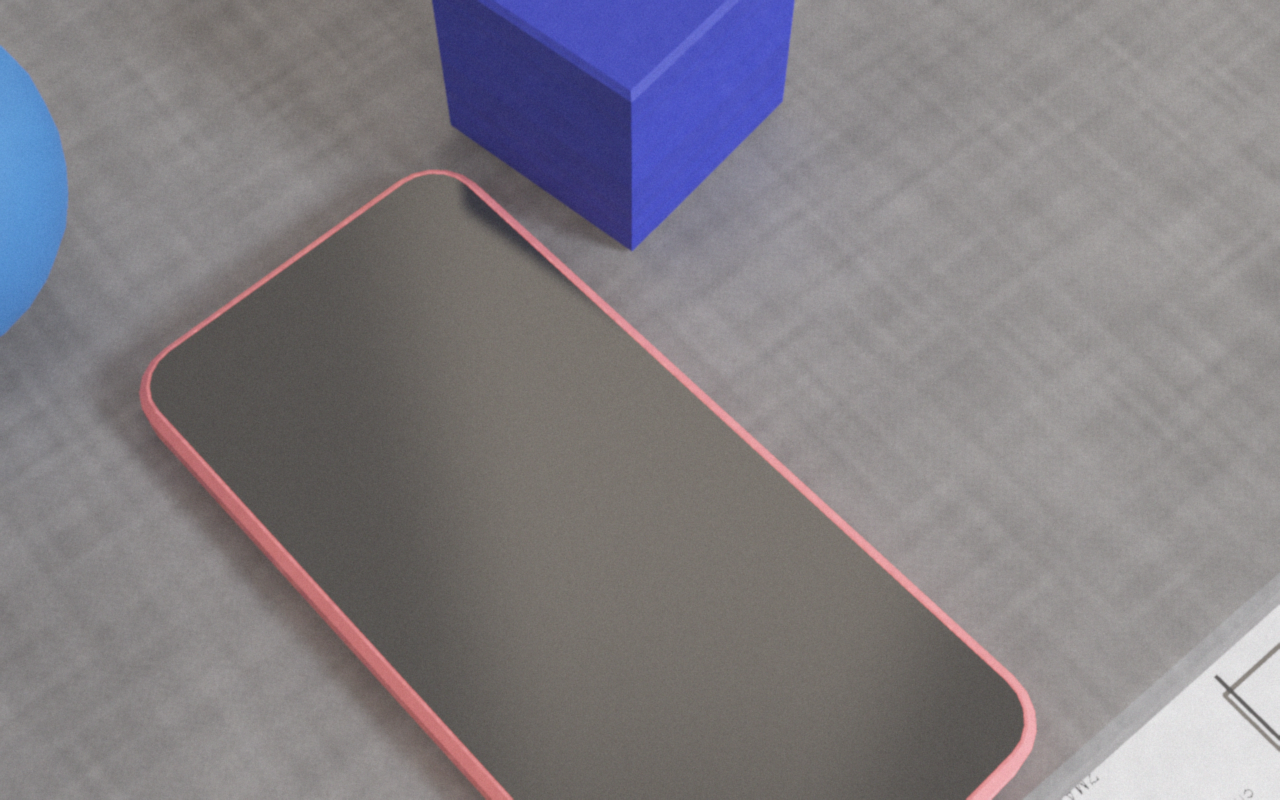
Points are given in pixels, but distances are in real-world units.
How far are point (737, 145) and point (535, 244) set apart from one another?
0.148 ft

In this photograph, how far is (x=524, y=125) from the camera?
11.74 inches

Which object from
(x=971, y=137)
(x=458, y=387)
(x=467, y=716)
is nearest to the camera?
(x=467, y=716)

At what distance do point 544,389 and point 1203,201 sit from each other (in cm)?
12.6

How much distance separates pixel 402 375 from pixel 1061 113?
0.437 feet

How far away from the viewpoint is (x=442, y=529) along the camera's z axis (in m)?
0.271

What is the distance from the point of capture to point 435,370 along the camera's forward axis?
28.5cm

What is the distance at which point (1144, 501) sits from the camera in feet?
0.927

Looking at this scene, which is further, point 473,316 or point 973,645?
point 473,316

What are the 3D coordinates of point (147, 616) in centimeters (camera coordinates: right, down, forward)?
(-7.8, 3.4, 27.2)

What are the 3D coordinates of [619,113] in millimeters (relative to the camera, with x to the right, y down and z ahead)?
(-3, -45, 273)

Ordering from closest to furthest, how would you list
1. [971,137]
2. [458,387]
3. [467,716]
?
[467,716] → [458,387] → [971,137]

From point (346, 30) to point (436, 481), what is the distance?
0.104 meters

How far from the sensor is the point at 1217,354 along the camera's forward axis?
296 millimetres

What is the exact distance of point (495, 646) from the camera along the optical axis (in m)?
0.261

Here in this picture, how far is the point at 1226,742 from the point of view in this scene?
119.0 cm

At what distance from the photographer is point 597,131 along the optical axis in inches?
11.11

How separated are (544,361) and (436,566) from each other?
0.132 ft

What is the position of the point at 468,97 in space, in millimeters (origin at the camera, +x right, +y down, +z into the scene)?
(-30, -54, 305)

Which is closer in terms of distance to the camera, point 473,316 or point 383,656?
point 383,656

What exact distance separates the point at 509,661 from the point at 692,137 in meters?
0.096

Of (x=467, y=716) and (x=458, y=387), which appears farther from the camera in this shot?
(x=458, y=387)

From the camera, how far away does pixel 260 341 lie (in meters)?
0.287
